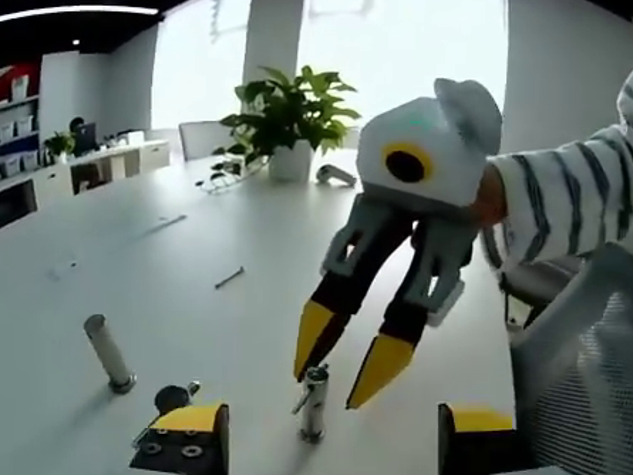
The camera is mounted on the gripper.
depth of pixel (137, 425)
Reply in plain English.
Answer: I'd estimate 15.7 centimetres.
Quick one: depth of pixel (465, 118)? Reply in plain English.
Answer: Maybe 14.5 centimetres.
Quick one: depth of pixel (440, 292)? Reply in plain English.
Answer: About 16.3 centimetres from the camera.
